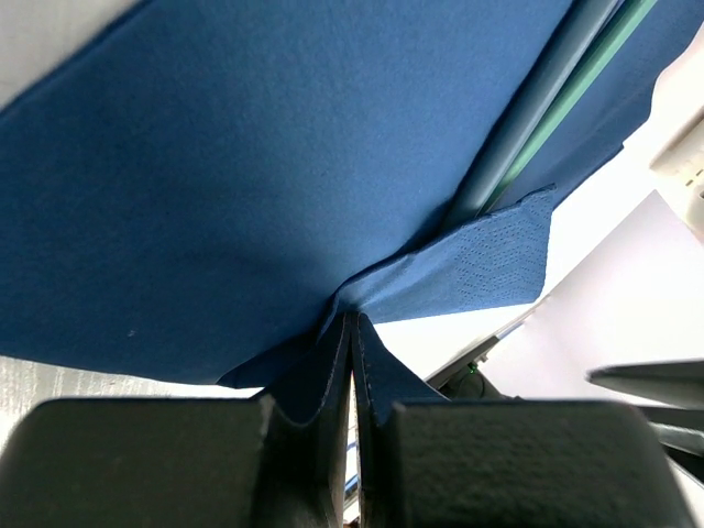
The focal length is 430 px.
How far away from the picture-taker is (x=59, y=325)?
0.08 m

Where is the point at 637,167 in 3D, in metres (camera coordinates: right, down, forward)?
(0.216, -0.079, 0.325)

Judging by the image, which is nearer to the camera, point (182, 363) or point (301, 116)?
point (301, 116)

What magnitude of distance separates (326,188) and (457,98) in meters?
0.04

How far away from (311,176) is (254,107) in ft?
0.07

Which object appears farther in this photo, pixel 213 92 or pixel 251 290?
pixel 251 290

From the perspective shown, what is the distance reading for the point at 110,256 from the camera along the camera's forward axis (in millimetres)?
76

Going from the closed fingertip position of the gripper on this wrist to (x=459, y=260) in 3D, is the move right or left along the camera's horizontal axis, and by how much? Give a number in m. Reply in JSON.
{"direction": "right", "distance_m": 0.037}

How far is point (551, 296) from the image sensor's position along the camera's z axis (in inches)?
29.48

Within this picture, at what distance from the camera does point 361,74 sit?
80 mm

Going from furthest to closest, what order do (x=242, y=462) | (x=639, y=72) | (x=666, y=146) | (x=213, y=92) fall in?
1. (x=666, y=146)
2. (x=639, y=72)
3. (x=213, y=92)
4. (x=242, y=462)

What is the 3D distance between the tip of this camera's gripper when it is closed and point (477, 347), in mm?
435

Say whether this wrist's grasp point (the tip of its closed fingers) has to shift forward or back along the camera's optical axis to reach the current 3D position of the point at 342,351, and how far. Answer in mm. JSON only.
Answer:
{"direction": "back", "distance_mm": 42}

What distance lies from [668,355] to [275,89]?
0.78m

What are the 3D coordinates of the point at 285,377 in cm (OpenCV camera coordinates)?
(-1.4, 2.2, 8.9)

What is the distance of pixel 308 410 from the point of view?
6.9cm

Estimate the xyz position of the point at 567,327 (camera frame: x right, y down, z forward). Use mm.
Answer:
(368, 97, 743)

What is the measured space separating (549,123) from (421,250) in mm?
52

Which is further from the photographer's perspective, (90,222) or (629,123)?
(629,123)

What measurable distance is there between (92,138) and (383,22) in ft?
0.17

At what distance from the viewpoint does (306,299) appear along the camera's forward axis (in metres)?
0.13

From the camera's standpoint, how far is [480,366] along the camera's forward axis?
2.850 feet

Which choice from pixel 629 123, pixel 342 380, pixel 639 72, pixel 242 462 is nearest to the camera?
pixel 242 462

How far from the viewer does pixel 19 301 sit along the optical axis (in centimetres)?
7.1

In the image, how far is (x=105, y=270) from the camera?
0.253 feet

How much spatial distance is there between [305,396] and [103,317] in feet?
0.14

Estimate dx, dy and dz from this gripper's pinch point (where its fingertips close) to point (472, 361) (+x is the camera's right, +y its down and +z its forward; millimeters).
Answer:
(151, 97, 397)
